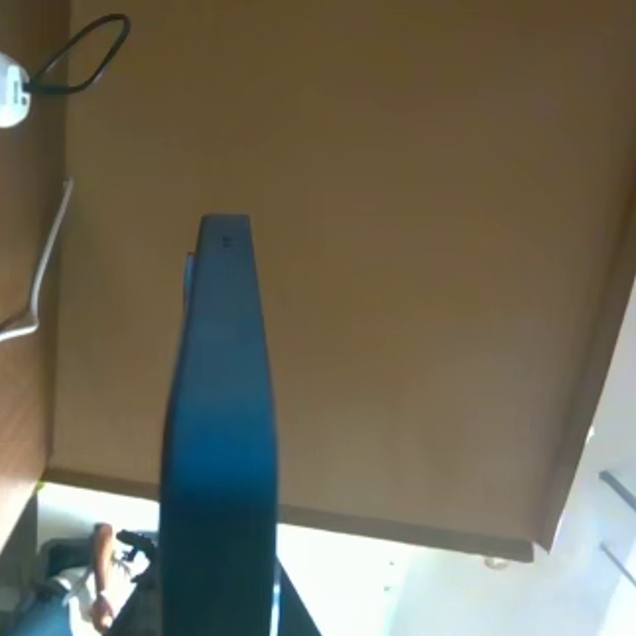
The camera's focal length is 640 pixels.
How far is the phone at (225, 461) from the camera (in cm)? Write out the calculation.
Actual size ~ 1.2 cm
Edges: (162, 461), (276, 461)
Apparent size = 276 - 162 = 114 px
Distance = focal length * actual size / apparent size = 640 * 1.2 / 114 = 6.7 cm
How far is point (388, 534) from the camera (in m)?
0.98
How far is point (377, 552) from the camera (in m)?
2.70
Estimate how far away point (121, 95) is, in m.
0.84
